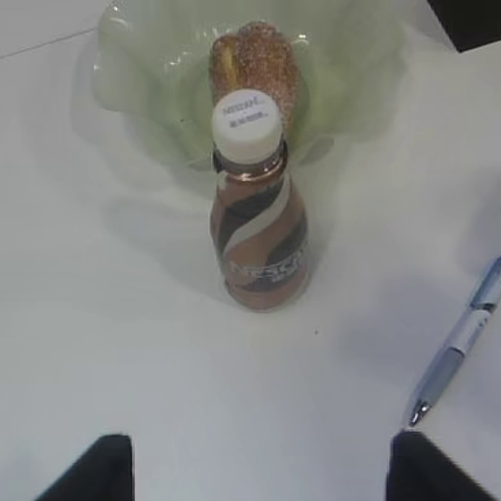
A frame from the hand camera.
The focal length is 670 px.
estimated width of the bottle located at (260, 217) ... 5 centimetres
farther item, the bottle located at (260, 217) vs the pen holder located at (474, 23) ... the pen holder
